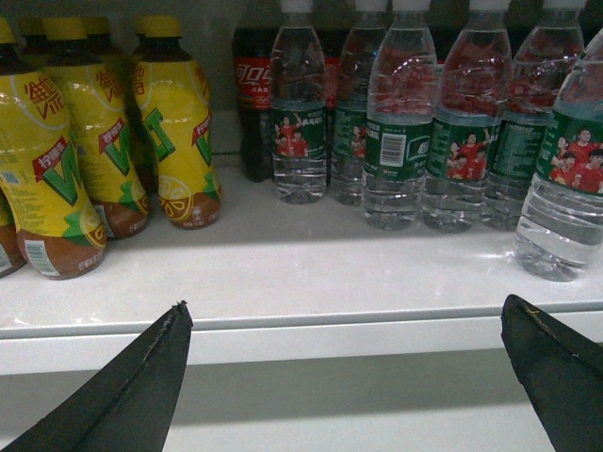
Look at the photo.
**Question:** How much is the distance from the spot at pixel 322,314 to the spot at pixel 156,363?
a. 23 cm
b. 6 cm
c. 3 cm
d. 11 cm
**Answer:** a

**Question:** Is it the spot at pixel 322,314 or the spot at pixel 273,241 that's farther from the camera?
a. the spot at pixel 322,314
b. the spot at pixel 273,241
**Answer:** b

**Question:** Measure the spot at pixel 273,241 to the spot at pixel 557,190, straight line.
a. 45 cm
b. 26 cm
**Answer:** b

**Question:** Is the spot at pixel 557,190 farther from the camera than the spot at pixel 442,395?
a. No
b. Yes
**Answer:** a

